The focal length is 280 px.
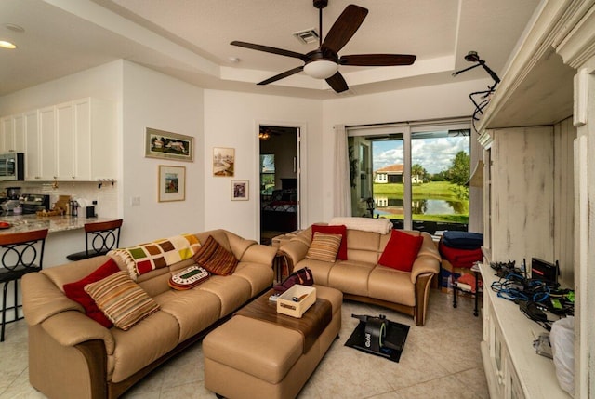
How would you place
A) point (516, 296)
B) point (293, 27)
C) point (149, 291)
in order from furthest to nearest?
point (293, 27), point (149, 291), point (516, 296)

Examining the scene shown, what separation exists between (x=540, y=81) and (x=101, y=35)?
12.5 feet

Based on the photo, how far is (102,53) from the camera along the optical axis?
11.2 ft

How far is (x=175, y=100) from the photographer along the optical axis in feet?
14.0

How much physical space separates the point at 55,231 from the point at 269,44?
3264 mm

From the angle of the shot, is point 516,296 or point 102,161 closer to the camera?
point 516,296

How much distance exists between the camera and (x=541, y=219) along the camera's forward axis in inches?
68.8

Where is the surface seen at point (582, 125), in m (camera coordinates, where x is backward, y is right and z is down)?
(-0.72, 0.74, -0.19)

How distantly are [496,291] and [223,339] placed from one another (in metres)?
1.70

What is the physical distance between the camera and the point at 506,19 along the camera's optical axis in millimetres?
2463

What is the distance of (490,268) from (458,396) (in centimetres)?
91

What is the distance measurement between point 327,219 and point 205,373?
12.5ft

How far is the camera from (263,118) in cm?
503

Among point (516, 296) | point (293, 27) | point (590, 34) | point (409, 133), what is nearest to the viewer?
point (590, 34)

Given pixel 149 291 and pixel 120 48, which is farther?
pixel 120 48

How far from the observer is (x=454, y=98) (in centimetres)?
430

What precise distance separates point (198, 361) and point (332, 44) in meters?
2.85

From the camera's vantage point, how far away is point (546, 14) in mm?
793

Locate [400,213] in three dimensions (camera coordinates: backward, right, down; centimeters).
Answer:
(-496, 184, 25)

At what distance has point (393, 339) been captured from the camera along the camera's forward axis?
2477 millimetres

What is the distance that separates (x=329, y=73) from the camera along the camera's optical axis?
2.46 meters

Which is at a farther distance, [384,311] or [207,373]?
[384,311]

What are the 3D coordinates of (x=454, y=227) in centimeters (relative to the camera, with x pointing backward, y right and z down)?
(-455, 257, 46)
